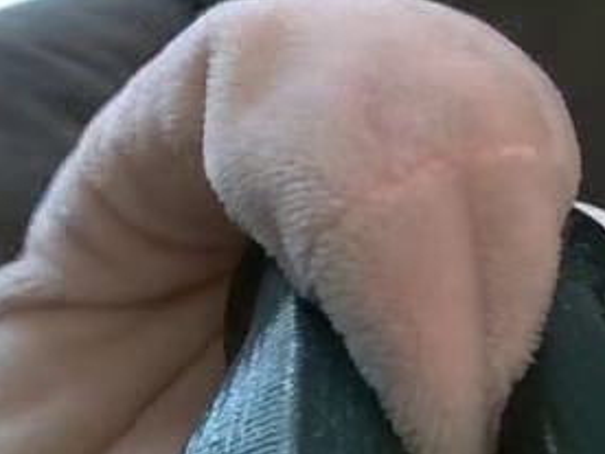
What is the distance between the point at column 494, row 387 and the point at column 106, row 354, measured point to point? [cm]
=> 6.2 centimetres
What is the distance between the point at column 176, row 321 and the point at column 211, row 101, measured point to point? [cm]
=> 4.0 centimetres
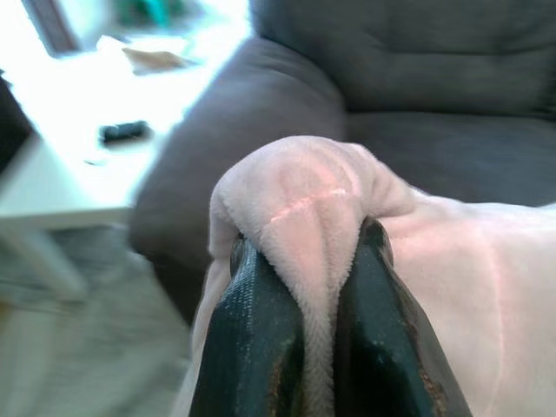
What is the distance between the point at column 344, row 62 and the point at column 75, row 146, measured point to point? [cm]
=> 70.8 centimetres
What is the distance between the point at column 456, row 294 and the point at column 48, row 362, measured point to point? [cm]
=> 105.0 centimetres
